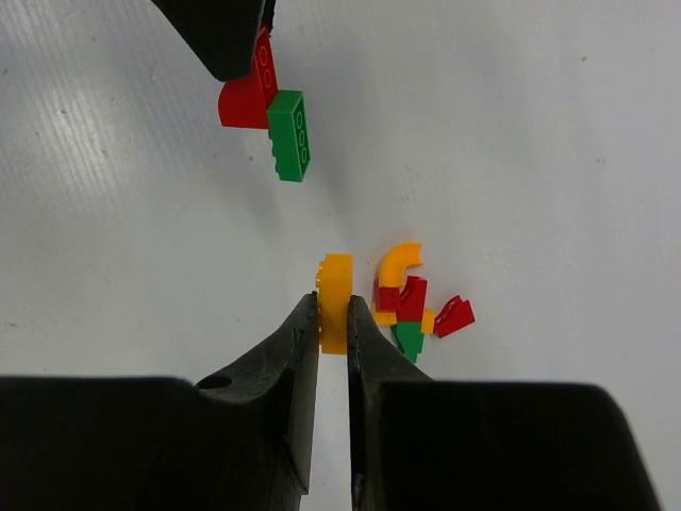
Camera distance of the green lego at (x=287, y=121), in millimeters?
The depth is 153 mm.
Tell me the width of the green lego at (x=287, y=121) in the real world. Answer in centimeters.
Maybe 1.5 cm.
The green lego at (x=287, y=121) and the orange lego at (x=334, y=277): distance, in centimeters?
About 6.2 cm, straight-line.
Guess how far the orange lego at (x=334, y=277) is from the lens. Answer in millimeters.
Around 134 mm.
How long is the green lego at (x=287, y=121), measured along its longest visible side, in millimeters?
Approximately 35 mm.
